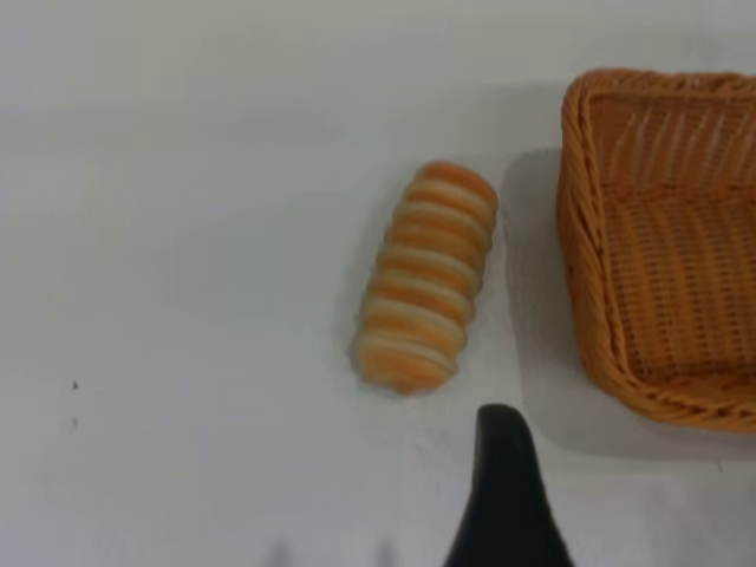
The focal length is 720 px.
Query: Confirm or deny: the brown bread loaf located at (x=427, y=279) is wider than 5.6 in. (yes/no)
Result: no
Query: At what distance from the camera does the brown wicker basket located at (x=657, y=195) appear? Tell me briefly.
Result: 19.2 in, roughly.
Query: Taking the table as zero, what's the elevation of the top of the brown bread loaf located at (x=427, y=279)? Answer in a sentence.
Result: Its top is 1.6 in up.
